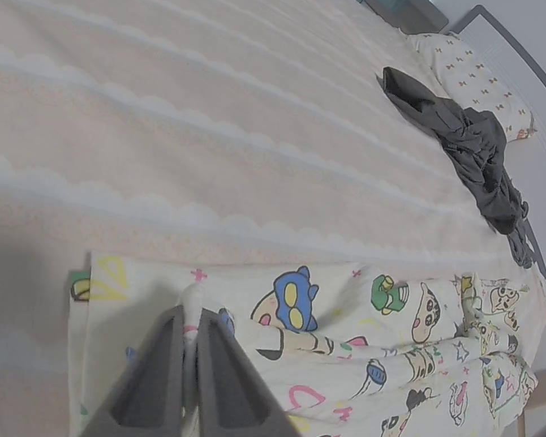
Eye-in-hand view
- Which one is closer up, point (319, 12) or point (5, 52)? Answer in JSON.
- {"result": "point (5, 52)"}
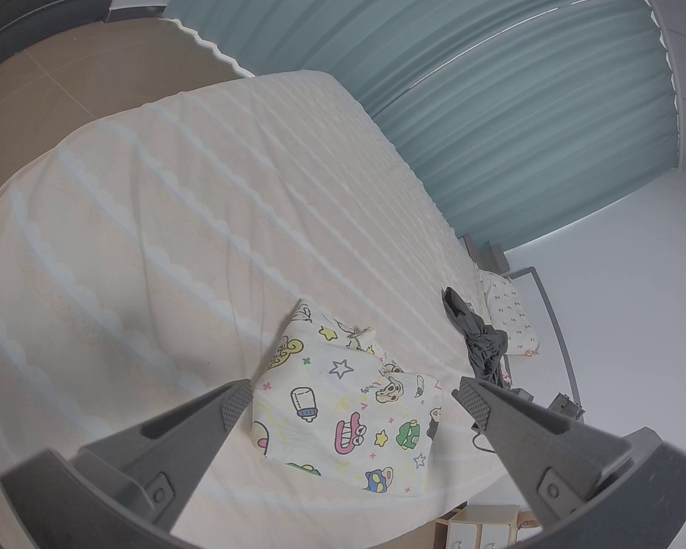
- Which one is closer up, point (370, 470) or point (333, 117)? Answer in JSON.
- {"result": "point (370, 470)"}
